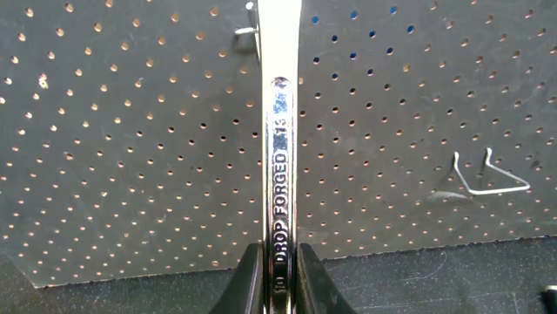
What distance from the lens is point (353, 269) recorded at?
0.291 m

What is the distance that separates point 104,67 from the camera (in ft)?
0.642

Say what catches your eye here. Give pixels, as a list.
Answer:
- wire hook (483,178)

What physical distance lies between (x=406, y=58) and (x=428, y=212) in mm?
154

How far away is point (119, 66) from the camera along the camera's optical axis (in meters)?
0.196

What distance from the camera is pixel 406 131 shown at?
0.743 feet

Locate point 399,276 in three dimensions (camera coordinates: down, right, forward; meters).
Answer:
(0.119, 0.127, 0.281)

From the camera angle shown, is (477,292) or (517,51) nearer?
(517,51)

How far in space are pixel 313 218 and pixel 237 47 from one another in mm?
167

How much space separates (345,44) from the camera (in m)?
0.192

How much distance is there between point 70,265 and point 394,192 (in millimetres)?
340

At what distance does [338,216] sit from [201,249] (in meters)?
0.142

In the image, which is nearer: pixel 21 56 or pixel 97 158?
pixel 21 56

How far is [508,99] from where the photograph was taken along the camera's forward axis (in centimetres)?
21.4

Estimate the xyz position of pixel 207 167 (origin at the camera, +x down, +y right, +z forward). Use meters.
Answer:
(0.008, -0.055, 0.238)

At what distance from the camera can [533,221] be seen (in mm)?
280

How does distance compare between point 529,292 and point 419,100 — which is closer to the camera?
point 419,100

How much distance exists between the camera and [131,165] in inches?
9.28
